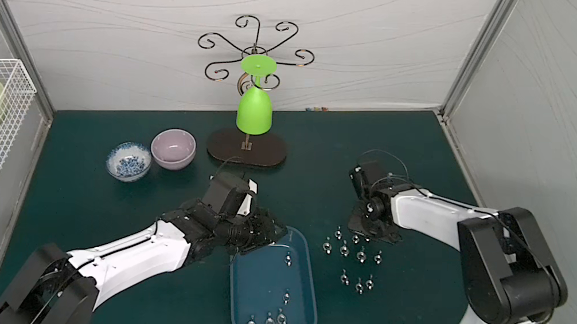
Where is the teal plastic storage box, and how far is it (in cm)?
(274, 285), 89.6 cm
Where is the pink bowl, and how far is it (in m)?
(174, 149), 1.103 m
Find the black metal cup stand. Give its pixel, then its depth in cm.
(253, 142), 113.7 cm
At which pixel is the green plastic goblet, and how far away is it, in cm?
(254, 105), 92.7 cm
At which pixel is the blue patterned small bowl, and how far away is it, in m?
(127, 162), 1.104 m
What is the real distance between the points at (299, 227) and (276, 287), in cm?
13.8
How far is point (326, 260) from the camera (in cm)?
93.9
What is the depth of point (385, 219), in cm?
73.3
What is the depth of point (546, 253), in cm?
50.9
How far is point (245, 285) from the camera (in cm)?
89.2
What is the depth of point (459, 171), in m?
1.11
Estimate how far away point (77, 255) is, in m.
0.50
